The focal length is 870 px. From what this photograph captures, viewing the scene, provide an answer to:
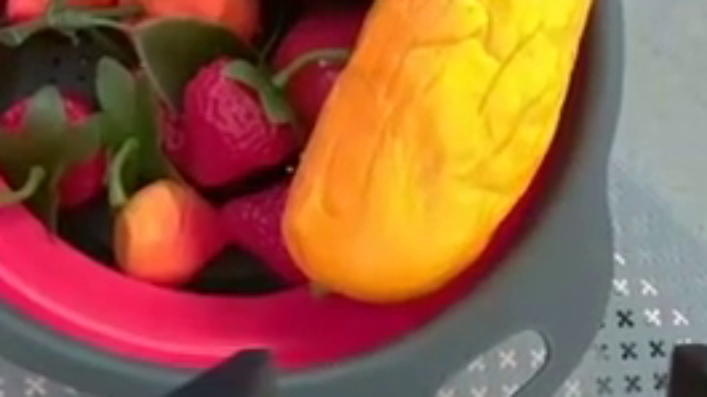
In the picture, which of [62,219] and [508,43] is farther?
[62,219]

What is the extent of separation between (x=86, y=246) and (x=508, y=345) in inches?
4.78

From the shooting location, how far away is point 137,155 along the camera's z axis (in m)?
0.251

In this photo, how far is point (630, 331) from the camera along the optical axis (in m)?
0.300

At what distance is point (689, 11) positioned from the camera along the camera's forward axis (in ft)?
5.218

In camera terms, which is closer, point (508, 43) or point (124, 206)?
point (508, 43)

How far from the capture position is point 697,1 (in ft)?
5.257

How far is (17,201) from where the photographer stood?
0.774ft

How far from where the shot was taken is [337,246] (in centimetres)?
21.0

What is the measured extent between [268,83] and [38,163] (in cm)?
6.6

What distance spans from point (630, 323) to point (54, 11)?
0.211m

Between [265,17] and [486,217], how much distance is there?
0.091 meters

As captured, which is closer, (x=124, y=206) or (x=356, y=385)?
(x=356, y=385)

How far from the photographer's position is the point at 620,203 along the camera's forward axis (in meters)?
0.304

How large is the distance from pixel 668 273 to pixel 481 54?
145 millimetres

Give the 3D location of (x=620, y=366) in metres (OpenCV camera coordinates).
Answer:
(0.094, 0.059, 0.297)

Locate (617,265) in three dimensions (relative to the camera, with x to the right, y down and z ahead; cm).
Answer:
(9.4, 2.4, 30.2)

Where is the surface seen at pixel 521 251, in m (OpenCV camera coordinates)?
(0.042, 0.013, 0.214)

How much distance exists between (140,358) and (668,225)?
7.84 inches

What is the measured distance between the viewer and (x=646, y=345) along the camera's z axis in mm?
300

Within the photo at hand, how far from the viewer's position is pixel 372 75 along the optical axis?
209 millimetres
